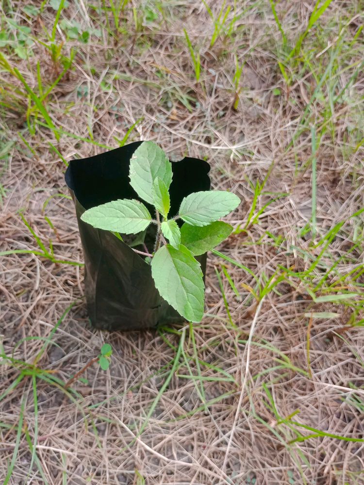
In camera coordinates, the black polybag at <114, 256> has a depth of 44.5 cm.
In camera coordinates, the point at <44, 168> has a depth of 60.1 cm.
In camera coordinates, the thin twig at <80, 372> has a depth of 50.8 cm.
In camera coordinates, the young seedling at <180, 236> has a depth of 41.3 cm.
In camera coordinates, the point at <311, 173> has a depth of 65.0 cm.
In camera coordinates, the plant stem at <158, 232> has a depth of 44.9 cm.
